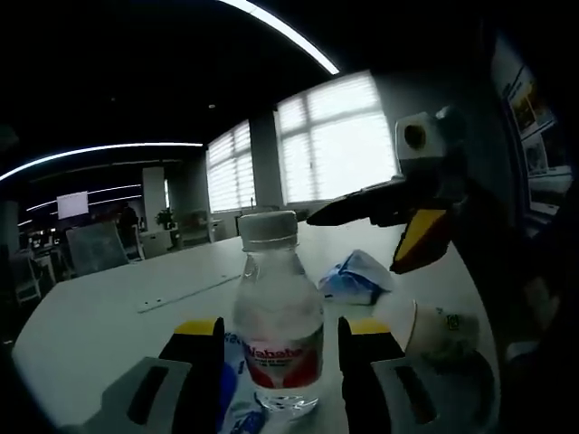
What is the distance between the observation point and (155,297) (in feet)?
1.186

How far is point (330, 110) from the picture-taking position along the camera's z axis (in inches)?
89.75

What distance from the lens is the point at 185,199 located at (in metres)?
4.775

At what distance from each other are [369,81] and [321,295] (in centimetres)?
274.8

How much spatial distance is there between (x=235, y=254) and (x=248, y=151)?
3.083 meters

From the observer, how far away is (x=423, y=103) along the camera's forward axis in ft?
4.686

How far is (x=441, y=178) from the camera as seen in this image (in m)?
0.130

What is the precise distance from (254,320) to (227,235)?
378.9 cm

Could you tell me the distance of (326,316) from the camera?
0.926 ft

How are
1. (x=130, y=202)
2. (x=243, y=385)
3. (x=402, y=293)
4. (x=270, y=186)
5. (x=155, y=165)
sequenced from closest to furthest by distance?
(x=243, y=385) < (x=402, y=293) < (x=270, y=186) < (x=130, y=202) < (x=155, y=165)

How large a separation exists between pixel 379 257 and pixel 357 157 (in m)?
2.051

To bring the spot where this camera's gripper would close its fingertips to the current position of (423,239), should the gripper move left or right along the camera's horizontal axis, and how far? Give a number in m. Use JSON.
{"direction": "right", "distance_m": 0.077}

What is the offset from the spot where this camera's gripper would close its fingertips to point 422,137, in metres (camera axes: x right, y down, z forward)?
(0.127, -0.135, 0.003)

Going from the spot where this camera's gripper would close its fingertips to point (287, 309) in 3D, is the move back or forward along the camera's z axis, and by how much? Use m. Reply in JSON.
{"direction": "back", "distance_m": 0.033}

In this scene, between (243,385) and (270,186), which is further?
(270,186)

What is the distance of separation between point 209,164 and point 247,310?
4.877 meters

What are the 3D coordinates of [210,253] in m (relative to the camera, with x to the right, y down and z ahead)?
(-0.337, 0.104, 0.789)

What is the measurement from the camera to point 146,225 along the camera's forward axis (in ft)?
13.229

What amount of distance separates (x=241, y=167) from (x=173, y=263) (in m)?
3.192

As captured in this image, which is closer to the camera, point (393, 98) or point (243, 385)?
point (243, 385)

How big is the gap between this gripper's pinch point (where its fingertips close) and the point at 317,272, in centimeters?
36.7

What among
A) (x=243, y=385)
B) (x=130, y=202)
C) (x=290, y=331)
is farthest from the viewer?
(x=130, y=202)

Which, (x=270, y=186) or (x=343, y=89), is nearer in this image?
(x=343, y=89)

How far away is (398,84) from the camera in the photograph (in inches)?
60.99

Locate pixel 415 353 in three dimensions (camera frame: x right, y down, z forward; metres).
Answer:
(0.116, 0.111, 0.116)

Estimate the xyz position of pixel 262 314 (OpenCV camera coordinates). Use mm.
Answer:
(-13, 43, 91)

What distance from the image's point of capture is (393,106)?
5.596ft
